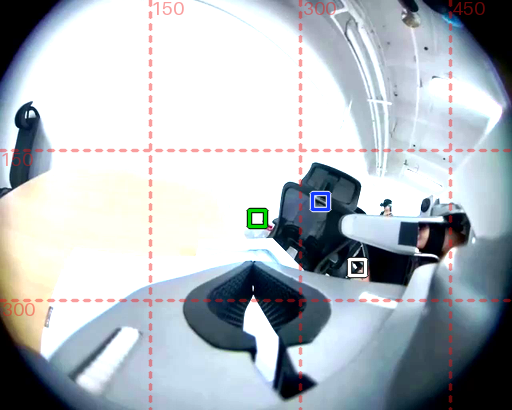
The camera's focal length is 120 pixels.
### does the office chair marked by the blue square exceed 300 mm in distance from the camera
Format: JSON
{"result": true}

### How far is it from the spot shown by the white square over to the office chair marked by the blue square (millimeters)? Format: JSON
{"result_mm": 1015}

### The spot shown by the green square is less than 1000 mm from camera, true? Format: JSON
{"result": false}

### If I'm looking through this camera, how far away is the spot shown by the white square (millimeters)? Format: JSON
{"result_mm": 909}

